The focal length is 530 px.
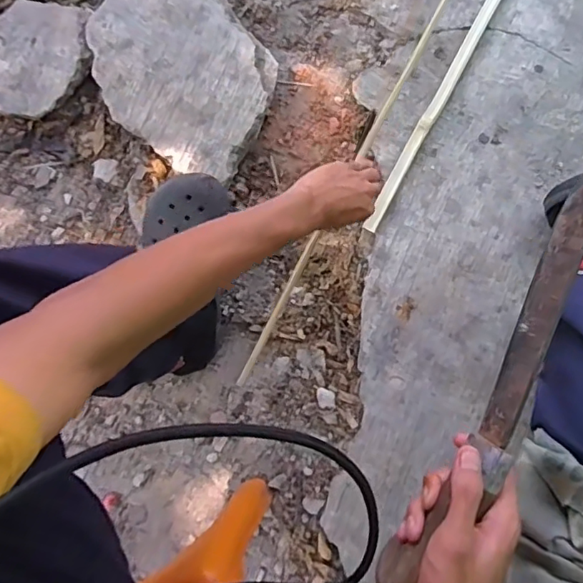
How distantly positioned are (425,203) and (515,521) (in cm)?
49.8

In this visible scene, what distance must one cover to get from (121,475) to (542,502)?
2.067 ft

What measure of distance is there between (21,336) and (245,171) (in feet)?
1.832

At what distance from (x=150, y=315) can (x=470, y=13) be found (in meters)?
0.743

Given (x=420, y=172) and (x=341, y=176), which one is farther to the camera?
(x=420, y=172)

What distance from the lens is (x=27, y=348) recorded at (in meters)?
0.348

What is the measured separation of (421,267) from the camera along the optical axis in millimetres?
795

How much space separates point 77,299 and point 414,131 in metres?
0.596

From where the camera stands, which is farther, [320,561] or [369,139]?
[320,561]

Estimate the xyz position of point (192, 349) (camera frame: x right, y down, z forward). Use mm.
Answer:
(-129, 72, 766)

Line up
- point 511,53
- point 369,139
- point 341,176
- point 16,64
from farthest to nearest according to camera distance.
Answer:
1. point 16,64
2. point 511,53
3. point 369,139
4. point 341,176

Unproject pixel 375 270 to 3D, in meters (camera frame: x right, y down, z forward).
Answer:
(0.130, -0.036, 0.806)

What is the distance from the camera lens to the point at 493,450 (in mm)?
416

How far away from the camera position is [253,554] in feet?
2.873

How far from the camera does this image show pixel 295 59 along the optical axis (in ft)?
2.782

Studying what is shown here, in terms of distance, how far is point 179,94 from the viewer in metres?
0.821

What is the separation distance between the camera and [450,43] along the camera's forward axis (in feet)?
2.605

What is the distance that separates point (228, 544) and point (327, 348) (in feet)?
0.921

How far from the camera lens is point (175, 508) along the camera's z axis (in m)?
0.894

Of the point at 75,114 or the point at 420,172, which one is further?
the point at 75,114

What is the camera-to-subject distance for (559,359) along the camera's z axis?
631 mm

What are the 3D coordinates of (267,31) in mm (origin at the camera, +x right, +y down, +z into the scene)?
(-41, -442, 858)

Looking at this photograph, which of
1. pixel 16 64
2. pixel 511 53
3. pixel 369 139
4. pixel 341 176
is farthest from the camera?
pixel 16 64
